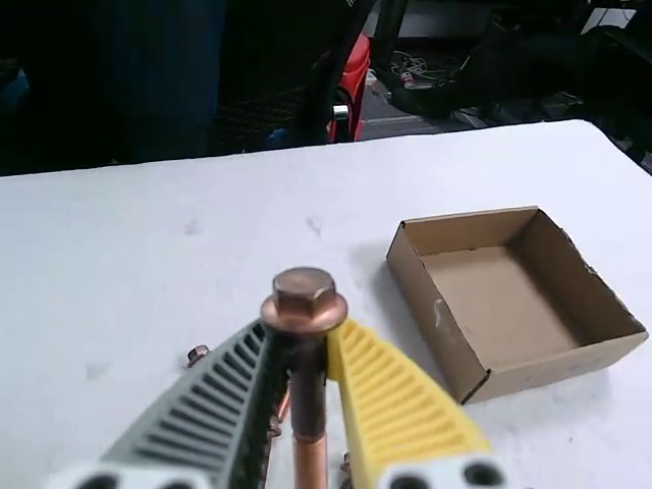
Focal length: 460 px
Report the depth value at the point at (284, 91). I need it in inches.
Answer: Roughly 27.8 in
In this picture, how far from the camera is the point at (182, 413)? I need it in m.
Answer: Roughly 0.085 m
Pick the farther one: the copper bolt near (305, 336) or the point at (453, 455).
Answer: The copper bolt near (305, 336)
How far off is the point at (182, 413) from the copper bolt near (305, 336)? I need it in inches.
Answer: Roughly 1.4 in
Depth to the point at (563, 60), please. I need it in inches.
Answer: Roughly 59.6 in
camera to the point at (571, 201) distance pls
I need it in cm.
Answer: Roughly 54.5 cm
